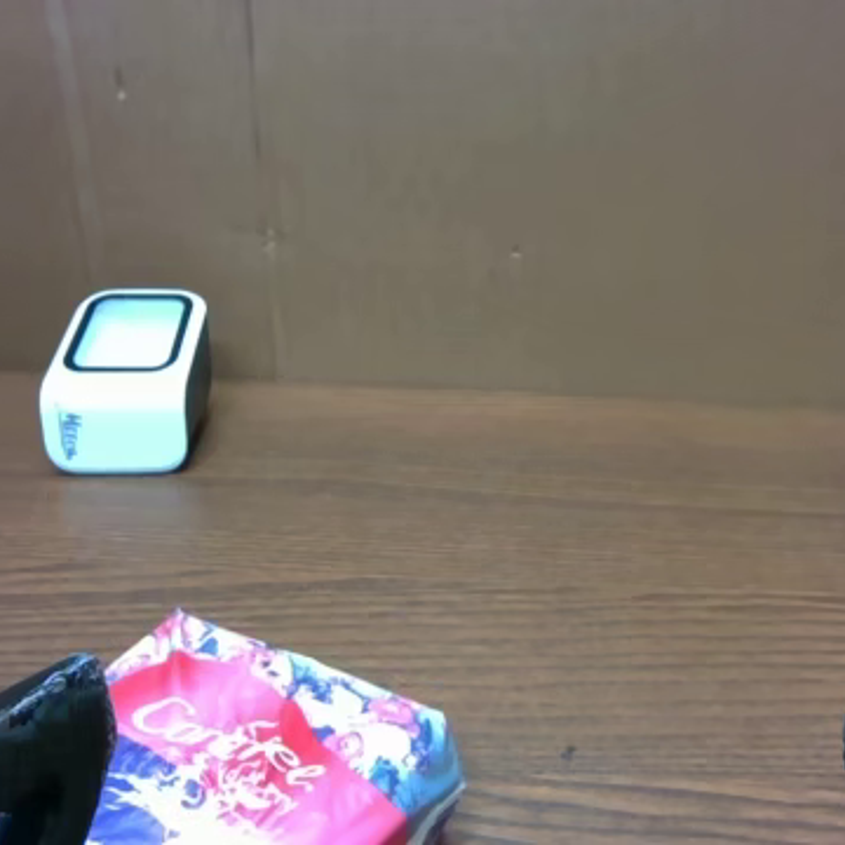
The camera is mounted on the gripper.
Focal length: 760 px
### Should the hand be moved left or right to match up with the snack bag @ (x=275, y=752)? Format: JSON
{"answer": "left"}

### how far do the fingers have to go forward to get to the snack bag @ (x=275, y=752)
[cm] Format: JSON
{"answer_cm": 9.5}

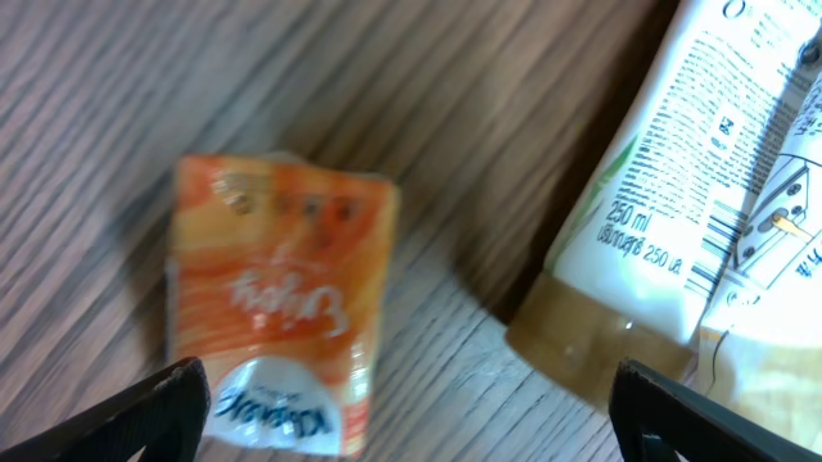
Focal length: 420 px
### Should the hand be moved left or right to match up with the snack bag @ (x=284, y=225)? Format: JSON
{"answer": "left"}

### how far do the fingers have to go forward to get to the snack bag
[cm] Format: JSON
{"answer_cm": 2.3}

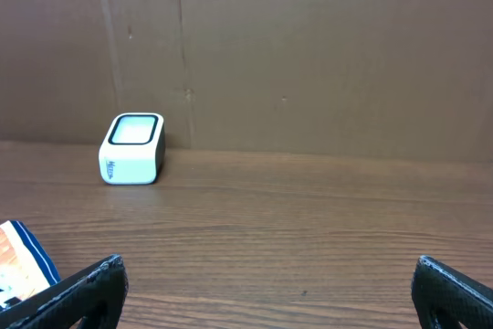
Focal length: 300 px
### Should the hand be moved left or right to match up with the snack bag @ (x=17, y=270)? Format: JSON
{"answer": "left"}

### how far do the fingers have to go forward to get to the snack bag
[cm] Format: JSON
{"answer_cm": 13.6}

